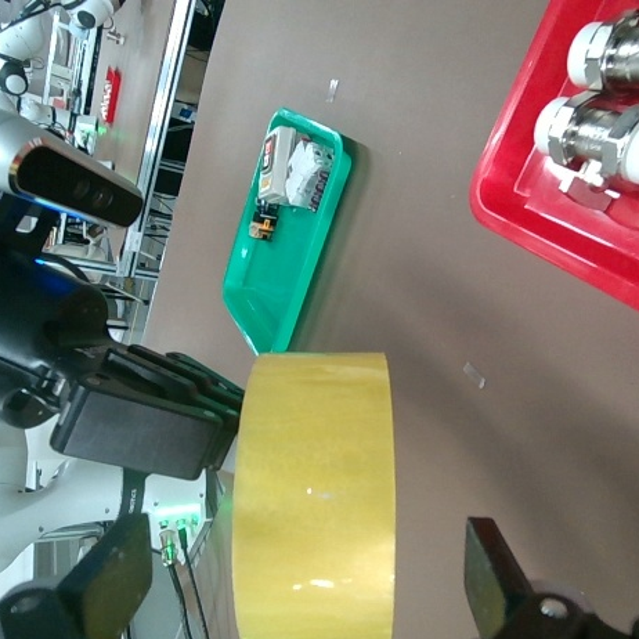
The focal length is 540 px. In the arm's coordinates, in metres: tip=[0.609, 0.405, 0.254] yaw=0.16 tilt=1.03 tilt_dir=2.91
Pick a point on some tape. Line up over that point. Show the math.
Tape: pixel (316, 498)
Going straight down, the gripper lands at: (314, 528)
Offset right in the picture ≈ 0.001 m
Offset up in the picture ≈ 0.009 m
Picture right, in the arm's axes = (cos(yaw), sin(yaw)) = (cos(0.16), sin(0.16)) = (0.987, 0.159)
Picture up, in the arm's axes = (-sin(yaw), cos(yaw)) = (-0.159, 0.987)
Move = offset right · picture right + offset up · picture up = 0.001 · (0.987, 0.159) + 0.009 · (-0.159, 0.987) = (0.000, 0.009) m
Goal = tip + move = (0.609, 0.405) + (0.000, 0.009) = (0.609, 0.414) m
Length of the move = √(0.000² + 0.009²) = 0.009 m
Lined up to begin with (within 0.02 m)? 0.009 < 0.02, so yes
